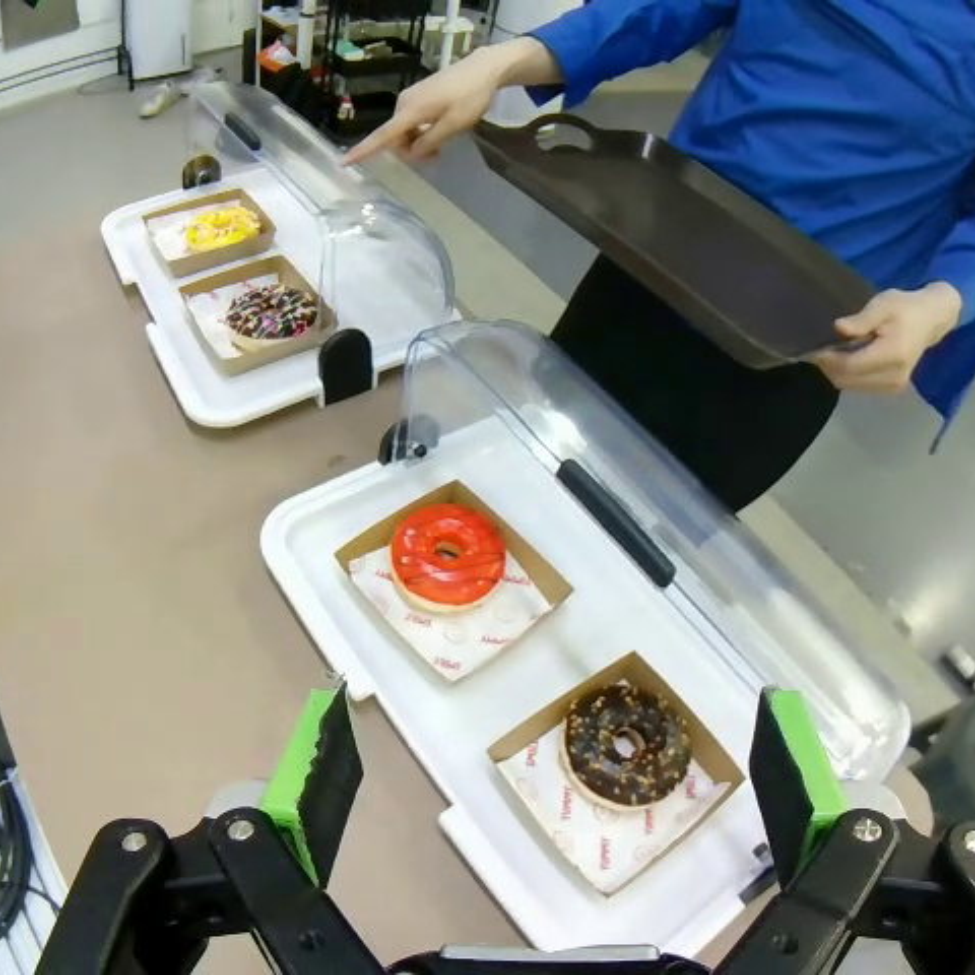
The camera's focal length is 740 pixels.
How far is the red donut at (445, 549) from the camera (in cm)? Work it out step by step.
Actual size ≈ 8.6 cm
Edges: (393, 558), (504, 558)
Size in the image = 504 − 393 = 111 px
Depth = focal length × actual size / size in the image = 740 × 8.6 / 111 = 57.3 cm
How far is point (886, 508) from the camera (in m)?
2.126
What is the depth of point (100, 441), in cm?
60.8
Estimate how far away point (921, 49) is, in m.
0.526
